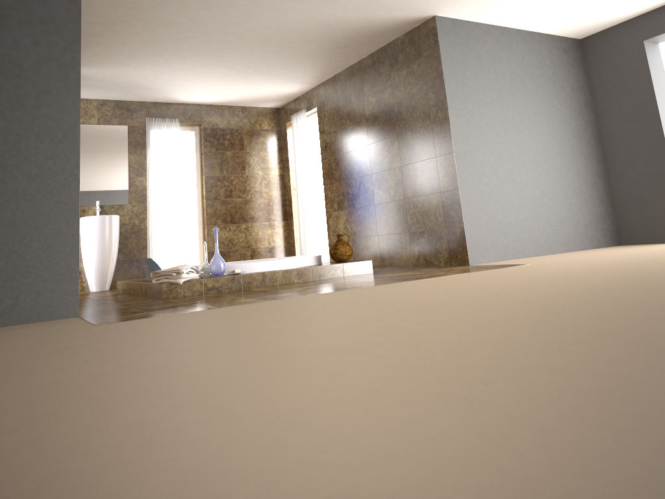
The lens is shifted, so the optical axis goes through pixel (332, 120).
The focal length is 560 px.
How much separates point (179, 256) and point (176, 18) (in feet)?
12.2

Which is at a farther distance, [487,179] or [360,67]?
[360,67]

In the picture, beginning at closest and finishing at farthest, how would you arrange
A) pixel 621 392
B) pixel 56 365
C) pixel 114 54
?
pixel 621 392, pixel 56 365, pixel 114 54

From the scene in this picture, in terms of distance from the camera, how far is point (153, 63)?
6.42 meters

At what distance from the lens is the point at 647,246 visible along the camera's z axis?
5697 mm

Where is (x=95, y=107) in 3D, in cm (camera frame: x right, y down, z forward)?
(-319, -17, 756)

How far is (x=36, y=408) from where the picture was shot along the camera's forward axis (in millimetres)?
1284

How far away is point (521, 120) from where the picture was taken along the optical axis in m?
6.06

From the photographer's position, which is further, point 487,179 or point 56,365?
point 487,179

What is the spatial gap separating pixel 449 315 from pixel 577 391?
44.9 inches

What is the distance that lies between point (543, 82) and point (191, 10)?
3.94 m

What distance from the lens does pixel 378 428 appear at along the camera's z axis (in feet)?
3.06

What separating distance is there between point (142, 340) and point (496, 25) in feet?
16.8

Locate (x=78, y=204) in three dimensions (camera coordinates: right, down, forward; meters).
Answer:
(-1.67, 0.56, 3.69)

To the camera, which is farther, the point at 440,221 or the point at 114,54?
the point at 114,54

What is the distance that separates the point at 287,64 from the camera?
271 inches

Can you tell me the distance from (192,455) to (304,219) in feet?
23.5

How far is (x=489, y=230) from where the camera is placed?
17.9ft

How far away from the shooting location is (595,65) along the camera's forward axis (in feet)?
22.1

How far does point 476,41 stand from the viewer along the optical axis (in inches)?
236

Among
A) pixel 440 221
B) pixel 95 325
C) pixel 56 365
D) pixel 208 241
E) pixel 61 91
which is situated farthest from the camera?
pixel 208 241

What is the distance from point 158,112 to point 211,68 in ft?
5.40

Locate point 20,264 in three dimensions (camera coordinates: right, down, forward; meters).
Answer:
(-1.92, 0.88, 3.46)
